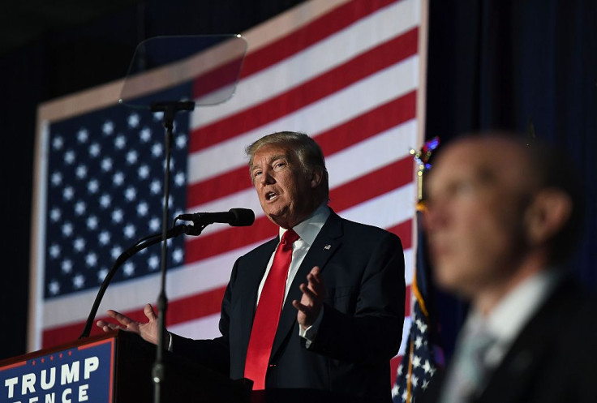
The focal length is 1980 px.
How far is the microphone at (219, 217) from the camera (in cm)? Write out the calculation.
Edge pixels: (175, 217), (255, 217)
True size across the line of sight ~ 24.0 cm
Size in pixels = 255 - 175 = 80 px
Depth = focal length * true size / size in pixels = 1980 * 24.0 / 80 = 594.0 cm
